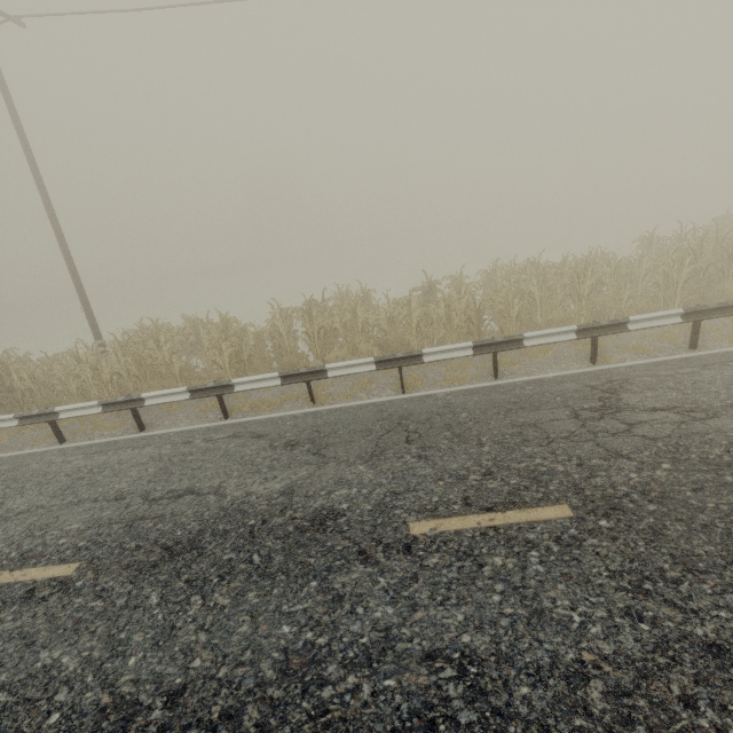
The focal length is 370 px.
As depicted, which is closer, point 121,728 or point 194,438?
point 121,728

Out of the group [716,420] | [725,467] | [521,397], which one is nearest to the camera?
[725,467]

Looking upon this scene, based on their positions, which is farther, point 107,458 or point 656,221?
point 656,221

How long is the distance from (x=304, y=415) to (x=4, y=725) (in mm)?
5180

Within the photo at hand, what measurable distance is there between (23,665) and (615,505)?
608cm

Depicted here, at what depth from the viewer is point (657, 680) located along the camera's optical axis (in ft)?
8.42

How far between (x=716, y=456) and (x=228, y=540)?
597cm

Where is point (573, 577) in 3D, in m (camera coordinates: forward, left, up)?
(3.33, -1.88, -1.92)

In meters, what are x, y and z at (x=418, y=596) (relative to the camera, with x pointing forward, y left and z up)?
(3.41, -0.49, -2.14)

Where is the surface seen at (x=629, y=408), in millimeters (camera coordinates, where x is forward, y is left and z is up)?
(5660, -4059, -646)

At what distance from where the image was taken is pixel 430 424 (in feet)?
20.5

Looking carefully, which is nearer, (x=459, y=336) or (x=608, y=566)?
(x=608, y=566)

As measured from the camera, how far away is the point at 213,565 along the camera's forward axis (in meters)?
4.15

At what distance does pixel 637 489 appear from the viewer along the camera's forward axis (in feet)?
13.5

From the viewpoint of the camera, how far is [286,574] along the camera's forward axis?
388cm

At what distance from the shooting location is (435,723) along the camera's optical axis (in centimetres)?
256

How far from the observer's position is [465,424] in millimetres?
6039

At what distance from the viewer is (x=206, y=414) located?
28.9ft

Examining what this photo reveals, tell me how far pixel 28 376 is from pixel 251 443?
8154 mm

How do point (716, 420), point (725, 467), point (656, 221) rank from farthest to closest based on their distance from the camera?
point (656, 221) → point (716, 420) → point (725, 467)

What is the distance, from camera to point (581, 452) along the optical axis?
191 inches
